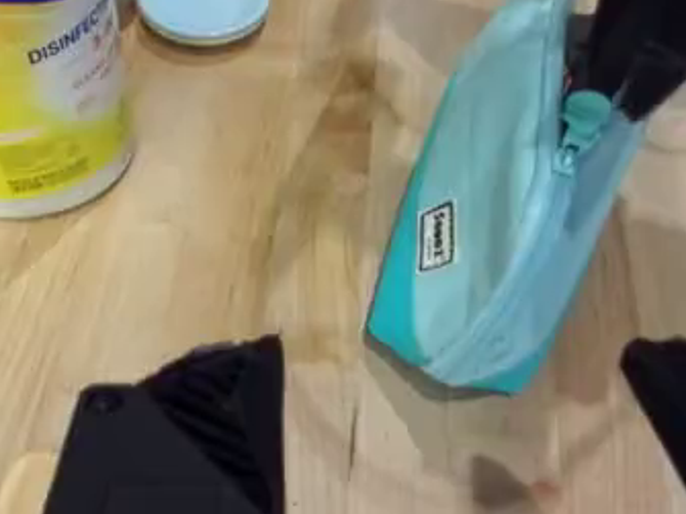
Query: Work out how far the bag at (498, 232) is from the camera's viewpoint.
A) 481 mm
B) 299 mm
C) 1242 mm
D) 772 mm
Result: B
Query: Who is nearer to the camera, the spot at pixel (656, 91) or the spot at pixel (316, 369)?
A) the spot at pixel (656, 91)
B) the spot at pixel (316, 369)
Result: A
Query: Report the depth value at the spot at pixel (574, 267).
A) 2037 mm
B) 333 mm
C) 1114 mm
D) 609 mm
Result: B
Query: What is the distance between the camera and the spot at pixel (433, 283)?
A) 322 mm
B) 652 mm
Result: A
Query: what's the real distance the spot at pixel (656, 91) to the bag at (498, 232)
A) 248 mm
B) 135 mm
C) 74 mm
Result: C
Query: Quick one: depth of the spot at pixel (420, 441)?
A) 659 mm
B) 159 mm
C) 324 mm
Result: C
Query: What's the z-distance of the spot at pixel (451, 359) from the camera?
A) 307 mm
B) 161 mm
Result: A
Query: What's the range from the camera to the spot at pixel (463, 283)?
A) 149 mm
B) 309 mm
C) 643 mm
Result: B
